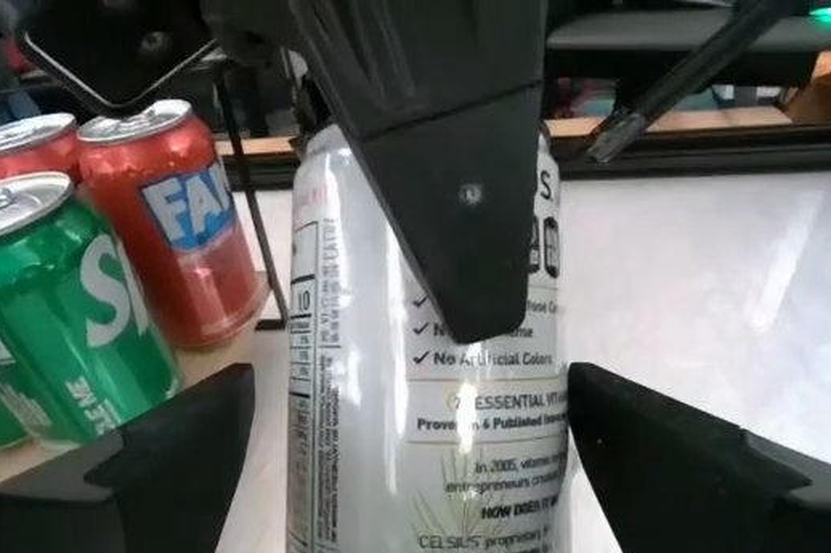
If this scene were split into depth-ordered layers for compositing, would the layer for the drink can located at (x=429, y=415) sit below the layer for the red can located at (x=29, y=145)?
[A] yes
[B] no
[B]
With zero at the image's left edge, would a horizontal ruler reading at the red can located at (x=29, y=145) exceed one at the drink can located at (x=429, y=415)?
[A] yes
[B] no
[B]
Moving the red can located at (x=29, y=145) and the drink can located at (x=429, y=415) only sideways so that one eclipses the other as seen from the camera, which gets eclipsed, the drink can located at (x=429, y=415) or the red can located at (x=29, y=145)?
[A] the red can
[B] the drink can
[A]
